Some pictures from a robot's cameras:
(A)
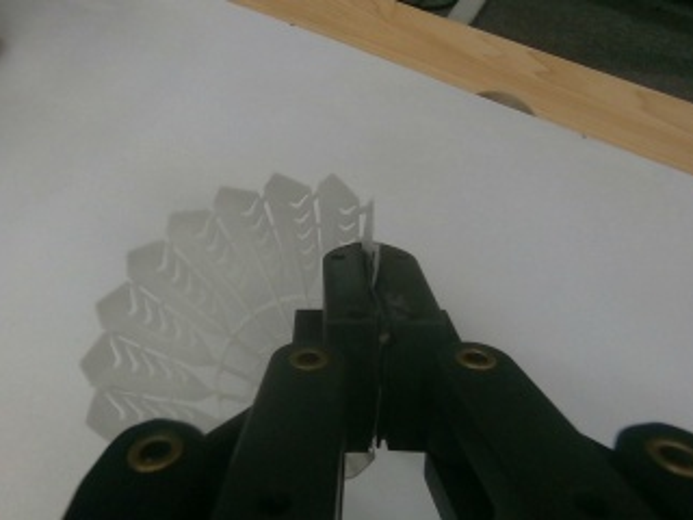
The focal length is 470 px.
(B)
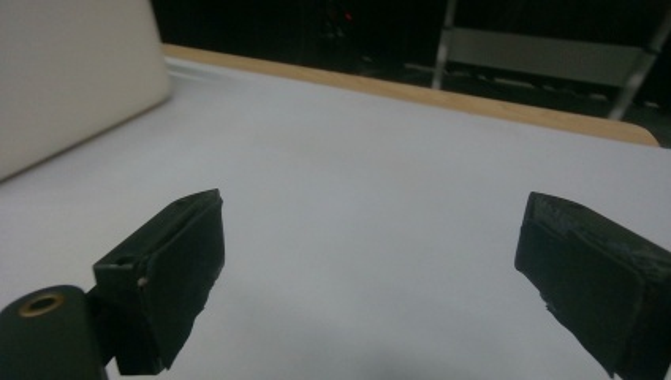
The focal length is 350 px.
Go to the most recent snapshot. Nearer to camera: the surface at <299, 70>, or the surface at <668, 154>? The surface at <668, 154>
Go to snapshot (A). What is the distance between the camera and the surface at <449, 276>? ~23.9 cm
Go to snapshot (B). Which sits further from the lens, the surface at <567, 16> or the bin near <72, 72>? The surface at <567, 16>
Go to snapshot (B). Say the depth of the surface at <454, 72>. ~200.7 cm
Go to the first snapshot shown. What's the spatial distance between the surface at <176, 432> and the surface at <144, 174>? ~21.7 cm
